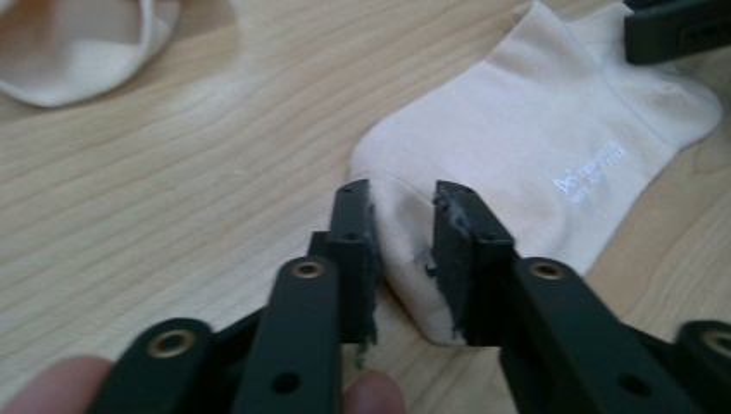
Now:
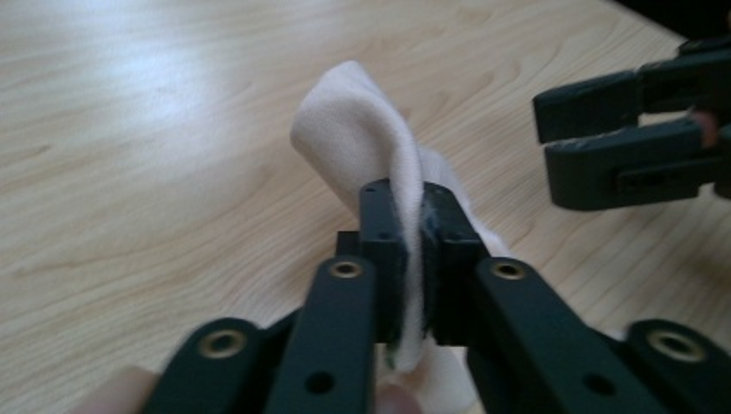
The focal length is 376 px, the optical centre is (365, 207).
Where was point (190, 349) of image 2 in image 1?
on the gripper
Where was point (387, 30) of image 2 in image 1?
out of view
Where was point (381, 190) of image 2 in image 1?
on the gripper
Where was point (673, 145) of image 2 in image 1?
moved
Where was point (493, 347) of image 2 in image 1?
on the gripper
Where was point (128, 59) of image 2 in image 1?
out of view
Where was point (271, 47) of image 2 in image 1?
out of view
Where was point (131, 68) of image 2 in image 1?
out of view
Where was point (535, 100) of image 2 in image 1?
moved
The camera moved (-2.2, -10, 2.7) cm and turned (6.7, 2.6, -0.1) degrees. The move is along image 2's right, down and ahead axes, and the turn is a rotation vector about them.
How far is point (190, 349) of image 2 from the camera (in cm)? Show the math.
In image 1: it moves with the camera, so can't triangulate
Estimated depth ≈ 5.8 cm
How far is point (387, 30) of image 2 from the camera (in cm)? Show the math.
In image 1: out of view, so can't triangulate
Estimated depth ≈ 27.6 cm
